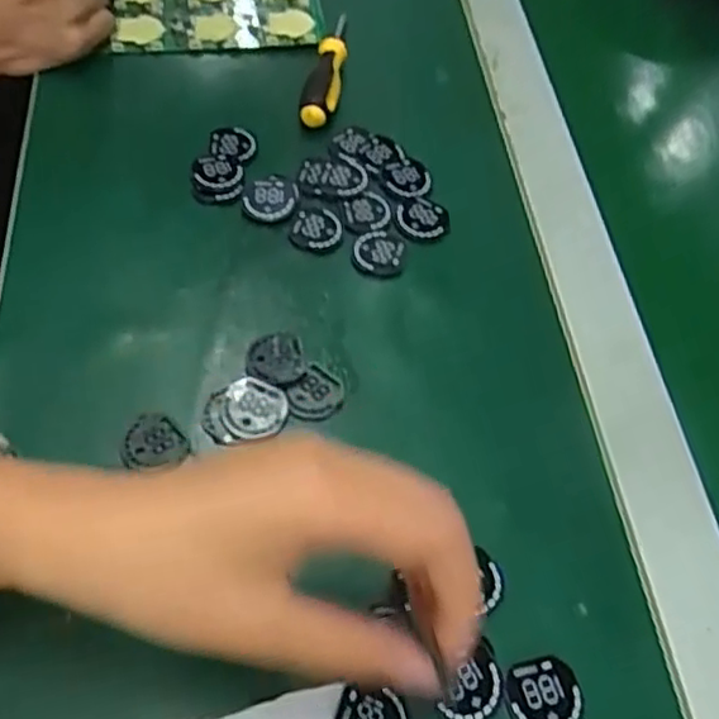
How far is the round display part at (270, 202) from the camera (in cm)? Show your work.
Edges: (241, 199), (299, 199)
True size across the view ≈ 3.4 cm
Size in pixels = 299 − 241 = 58 px
Focal length ≈ 770 px
Distance from the camera = focal length × true size ÷ size in pixels = 770 × 3.4 ÷ 58 = 45.1 cm
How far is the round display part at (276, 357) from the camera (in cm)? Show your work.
Edges: (245, 362), (307, 362)
True size across the view ≈ 3.2 cm
Size in pixels = 307 − 245 = 62 px
Distance from the camera = focal length × true size ÷ size in pixels = 770 × 3.2 ÷ 62 = 39.7 cm
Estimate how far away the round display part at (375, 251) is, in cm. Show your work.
Edges: (351, 254), (404, 254)
True size across the view ≈ 2.9 cm
Size in pixels = 404 − 351 = 53 px
Distance from the camera = focal length × true size ÷ size in pixels = 770 × 2.9 ÷ 53 = 42.1 cm
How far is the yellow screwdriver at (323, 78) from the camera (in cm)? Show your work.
Edges: (341, 14), (315, 130)
True size across the view ≈ 7.7 cm
Size in pixels = √((341 − 315)² + (130 − 14)²) = 119 px
Distance from the camera = focal length × true size ÷ size in pixels = 770 × 7.7 ÷ 119 = 49.8 cm
